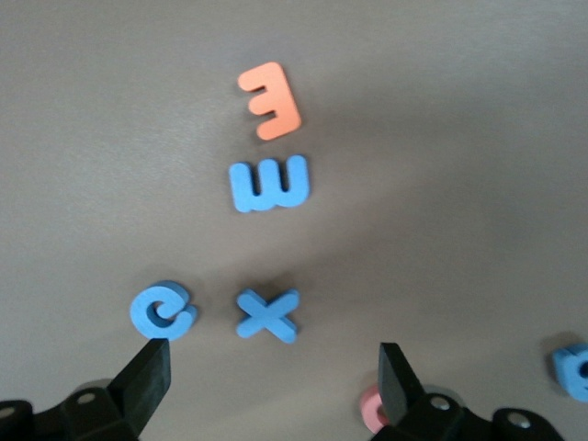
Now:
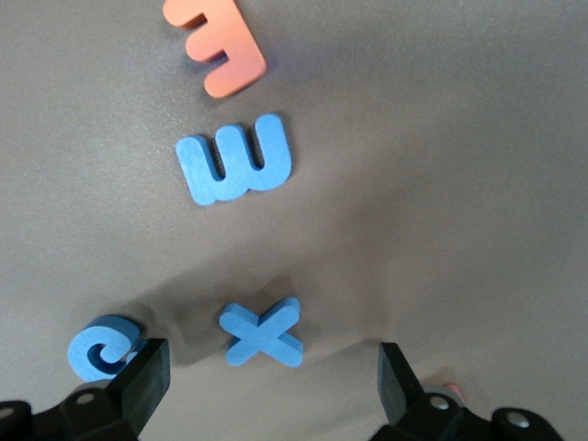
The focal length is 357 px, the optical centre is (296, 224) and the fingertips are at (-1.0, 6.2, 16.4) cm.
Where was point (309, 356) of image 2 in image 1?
[301, 335]
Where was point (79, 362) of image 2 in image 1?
[139, 315]
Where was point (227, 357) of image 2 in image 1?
[238, 330]
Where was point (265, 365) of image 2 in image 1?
[266, 339]
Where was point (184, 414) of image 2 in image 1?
[197, 374]
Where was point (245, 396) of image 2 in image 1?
[247, 364]
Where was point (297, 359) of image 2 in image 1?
[291, 337]
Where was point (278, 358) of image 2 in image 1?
[277, 335]
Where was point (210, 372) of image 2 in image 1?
[224, 340]
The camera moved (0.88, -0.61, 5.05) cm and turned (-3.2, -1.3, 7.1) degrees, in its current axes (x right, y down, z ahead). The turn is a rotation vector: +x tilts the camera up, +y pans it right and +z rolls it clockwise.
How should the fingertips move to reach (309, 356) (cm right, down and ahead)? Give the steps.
In image 1: (301, 335)
Lens distortion: small
Corrected for the turn = (301, 335) rotated by (3.2, 1.3, -7.1) degrees = (321, 312)
Disparity in y = 312 - 356 = -44 px
Pixels from centre = 312 - 224 = 88 px
Depth = (focal length × move down - pixels from centre × move ahead) / disparity = (357 × (-0.61) - 88 × 5.05) / (-44) = (-217.77 - 444.4) / (-44) = -662.17 / (-44) = 15.0 cm
Right of the camera = (x - centre x) × depth / focal length = (309 - 296) × 15.0 / 357 = 0.5 cm
Down from the camera = (y - centre y) × depth / focal length = (356 - 224) × 15.0 / 357 = 5.5 cm
From the fingertips = (right, down, depth) - fingertips = (0.5, 5.5, 15.0) - (-1.0, 6.2, 16.4) = (1.5, -0.7, -1.4) cm
Between the fingers? yes
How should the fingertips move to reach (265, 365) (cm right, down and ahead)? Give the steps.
In image 1: (266, 339)
Lens distortion: small
Corrected for the turn = (266, 339) rotated by (3.2, 1.3, -7.1) degrees = (288, 320)
Disparity in y = 320 - 365 = -45 px
Pixels from centre = 320 - 224 = 96 px
Depth = (focal length × move down - pixels from centre × move ahead) / disparity = (357 × (-0.61) - 96 × 5.05) / (-45) = (-217.77 - 484.8) / (-45) = -702.57 / (-45) = 15.6 cm
Right of the camera = (x - centre x) × depth / focal length = (265 - 296) × 15.6 / 357 = -1.4 cm
Down from the camera = (y - centre y) × depth / focal length = (365 - 224) × 15.6 / 357 = 6.2 cm
From the fingertips = (right, down, depth) - fingertips = (-1.4, 6.2, 15.6) - (-1.0, 6.2, 16.4) = (-0.4, 0.0, -0.8) cm
Between the fingers? yes
